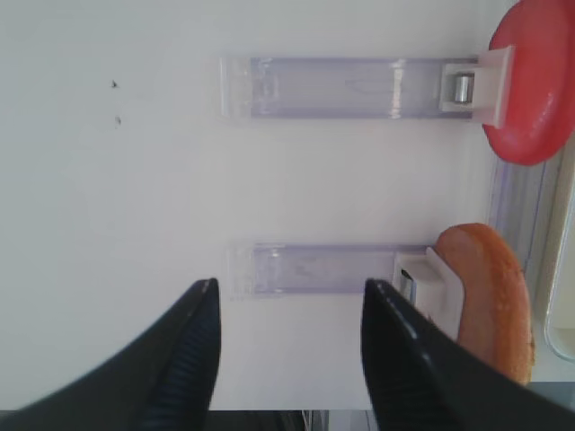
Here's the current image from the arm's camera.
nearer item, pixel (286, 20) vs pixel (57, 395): pixel (57, 395)
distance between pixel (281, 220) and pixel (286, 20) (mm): 119
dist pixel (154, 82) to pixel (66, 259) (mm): 127
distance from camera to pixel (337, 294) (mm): 294
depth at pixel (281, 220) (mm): 280
